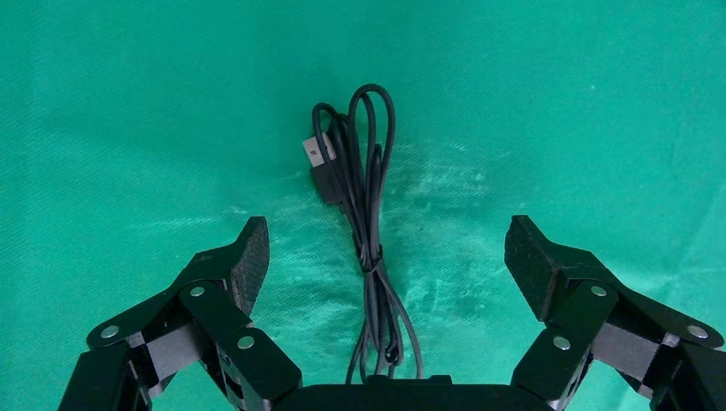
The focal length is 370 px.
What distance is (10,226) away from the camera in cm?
15.4

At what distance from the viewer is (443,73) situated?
0.167 m

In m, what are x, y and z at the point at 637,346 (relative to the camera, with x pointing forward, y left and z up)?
(0.094, -0.069, -0.035)

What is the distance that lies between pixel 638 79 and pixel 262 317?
0.720 ft

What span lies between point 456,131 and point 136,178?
0.469 ft

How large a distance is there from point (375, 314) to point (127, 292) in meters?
0.114

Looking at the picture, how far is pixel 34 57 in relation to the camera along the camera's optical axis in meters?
0.143

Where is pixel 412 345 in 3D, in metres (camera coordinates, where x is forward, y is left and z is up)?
(0.193, -0.024, -0.071)

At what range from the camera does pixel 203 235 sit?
168 millimetres

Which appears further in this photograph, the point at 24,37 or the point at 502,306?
the point at 502,306

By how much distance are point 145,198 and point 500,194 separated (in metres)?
0.164

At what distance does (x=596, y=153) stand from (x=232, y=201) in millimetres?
181

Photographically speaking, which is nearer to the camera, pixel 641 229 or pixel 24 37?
pixel 24 37

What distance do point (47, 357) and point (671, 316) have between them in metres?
0.236

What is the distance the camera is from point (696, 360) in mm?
79

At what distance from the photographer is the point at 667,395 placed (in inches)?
3.41

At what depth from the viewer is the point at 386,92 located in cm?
16.1

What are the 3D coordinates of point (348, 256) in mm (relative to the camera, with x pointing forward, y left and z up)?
(180, 8, -23)

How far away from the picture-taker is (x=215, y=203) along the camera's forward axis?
165 millimetres

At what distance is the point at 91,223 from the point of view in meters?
0.159
